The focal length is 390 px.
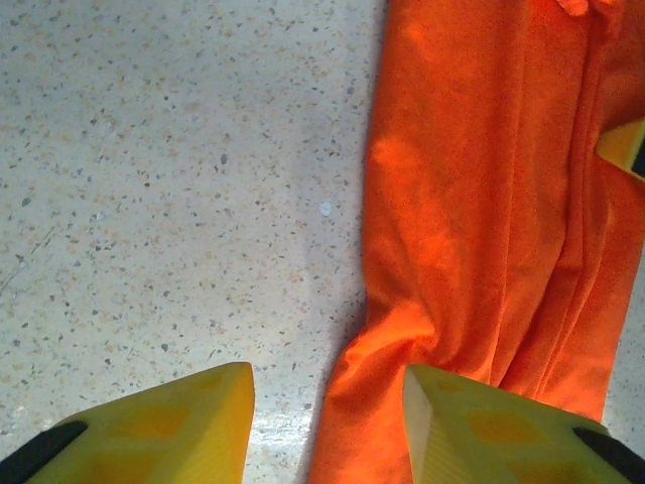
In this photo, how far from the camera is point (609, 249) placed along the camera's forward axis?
11.80 inches

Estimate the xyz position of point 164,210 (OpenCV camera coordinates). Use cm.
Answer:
(-8.2, -1.6, 20.4)

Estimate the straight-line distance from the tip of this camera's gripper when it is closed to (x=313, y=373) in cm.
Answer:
14.9

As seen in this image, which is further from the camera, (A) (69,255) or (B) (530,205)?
(B) (530,205)

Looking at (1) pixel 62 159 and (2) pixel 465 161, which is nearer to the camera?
(1) pixel 62 159

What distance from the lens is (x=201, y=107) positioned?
20.6 centimetres

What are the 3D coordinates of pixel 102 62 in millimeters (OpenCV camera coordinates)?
(-108, -88, 190)

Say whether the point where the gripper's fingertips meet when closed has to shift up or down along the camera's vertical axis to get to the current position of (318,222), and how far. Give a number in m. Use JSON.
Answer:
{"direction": "up", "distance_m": 0.045}

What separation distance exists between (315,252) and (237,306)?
54 millimetres

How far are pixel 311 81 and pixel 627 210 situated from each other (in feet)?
0.861

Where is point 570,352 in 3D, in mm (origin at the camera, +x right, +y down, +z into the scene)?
(185, 83, 289)

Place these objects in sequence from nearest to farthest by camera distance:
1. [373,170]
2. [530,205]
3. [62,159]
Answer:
[62,159] → [373,170] → [530,205]

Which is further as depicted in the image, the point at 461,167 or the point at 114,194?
the point at 461,167

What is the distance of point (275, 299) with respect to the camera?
0.738ft

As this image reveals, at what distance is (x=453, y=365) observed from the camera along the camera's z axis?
0.826 ft

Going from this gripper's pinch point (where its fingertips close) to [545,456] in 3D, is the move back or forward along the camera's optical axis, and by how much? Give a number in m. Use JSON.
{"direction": "back", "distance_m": 0.036}

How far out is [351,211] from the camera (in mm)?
236

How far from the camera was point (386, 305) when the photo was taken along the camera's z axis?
0.235m

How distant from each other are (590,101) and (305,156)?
0.725 feet

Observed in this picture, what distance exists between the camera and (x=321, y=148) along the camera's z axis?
0.748 feet

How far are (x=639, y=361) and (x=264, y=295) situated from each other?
1.059ft

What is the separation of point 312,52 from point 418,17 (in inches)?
2.73

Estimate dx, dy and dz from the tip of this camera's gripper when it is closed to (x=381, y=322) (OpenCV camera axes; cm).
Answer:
(3.4, 1.3, 13.9)

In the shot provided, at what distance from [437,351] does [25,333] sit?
0.749 ft

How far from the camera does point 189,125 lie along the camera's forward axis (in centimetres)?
20.5

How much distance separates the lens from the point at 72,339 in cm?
19.4

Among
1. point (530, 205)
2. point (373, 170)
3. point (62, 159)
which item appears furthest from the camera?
point (530, 205)
